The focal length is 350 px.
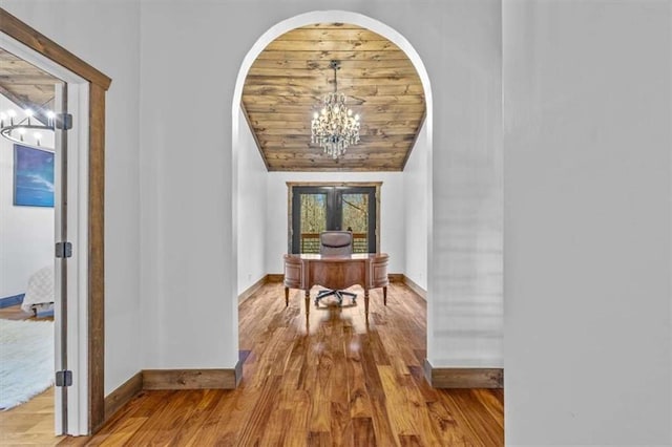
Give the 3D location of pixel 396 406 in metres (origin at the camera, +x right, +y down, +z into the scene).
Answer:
(0.38, 1.15, 2.18)

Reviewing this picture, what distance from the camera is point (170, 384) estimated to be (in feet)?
7.97

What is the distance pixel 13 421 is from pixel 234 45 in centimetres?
274

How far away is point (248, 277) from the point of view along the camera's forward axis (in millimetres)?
5816

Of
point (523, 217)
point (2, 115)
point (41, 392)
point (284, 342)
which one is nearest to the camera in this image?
point (523, 217)

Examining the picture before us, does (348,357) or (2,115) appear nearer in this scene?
(348,357)

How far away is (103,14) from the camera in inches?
81.2

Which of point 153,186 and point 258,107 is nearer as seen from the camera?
point 153,186

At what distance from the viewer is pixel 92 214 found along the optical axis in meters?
1.98

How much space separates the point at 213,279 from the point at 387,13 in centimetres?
228

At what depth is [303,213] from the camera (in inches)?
296

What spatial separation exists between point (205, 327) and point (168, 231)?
2.39ft

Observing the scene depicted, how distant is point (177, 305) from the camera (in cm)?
246

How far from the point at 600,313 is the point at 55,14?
96.2 inches

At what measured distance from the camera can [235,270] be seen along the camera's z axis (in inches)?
101

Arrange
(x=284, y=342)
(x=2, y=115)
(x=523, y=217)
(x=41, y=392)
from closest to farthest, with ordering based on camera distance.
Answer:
1. (x=523, y=217)
2. (x=41, y=392)
3. (x=284, y=342)
4. (x=2, y=115)

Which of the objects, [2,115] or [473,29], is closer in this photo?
[473,29]

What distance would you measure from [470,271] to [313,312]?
2627mm

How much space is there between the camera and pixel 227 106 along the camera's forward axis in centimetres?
250

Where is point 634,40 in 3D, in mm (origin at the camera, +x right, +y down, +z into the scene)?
(443, -272, 518)

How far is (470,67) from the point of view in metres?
2.53

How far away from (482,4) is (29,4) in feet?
8.79

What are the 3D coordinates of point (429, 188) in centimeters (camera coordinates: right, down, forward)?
(70, -26, 258)
